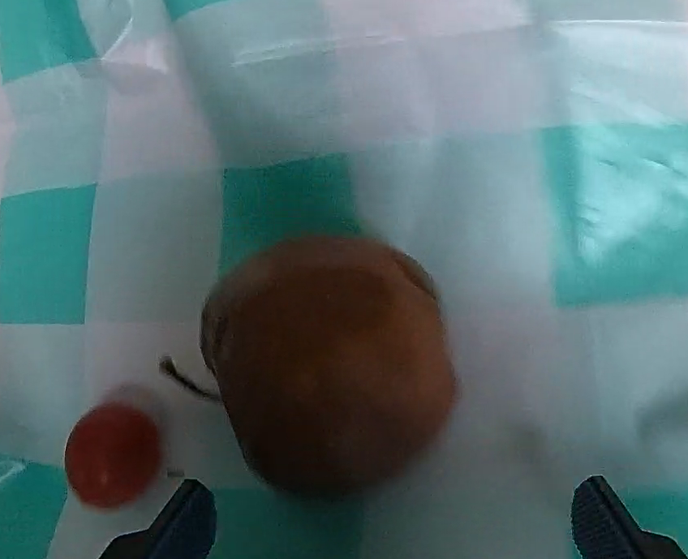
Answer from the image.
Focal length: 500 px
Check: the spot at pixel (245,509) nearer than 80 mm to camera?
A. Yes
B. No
B.
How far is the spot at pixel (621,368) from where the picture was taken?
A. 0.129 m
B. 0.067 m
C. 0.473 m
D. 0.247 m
A.
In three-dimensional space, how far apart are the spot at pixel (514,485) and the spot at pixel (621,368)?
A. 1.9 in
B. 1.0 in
A.
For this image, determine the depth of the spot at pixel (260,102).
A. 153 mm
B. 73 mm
A.
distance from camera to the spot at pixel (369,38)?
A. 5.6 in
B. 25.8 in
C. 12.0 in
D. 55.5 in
A.
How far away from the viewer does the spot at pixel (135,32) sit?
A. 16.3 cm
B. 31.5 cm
A.
